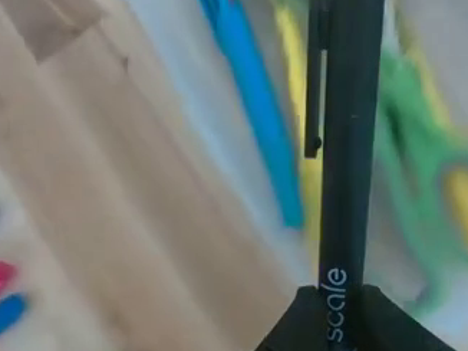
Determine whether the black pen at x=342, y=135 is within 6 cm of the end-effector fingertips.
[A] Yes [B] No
[A] Yes
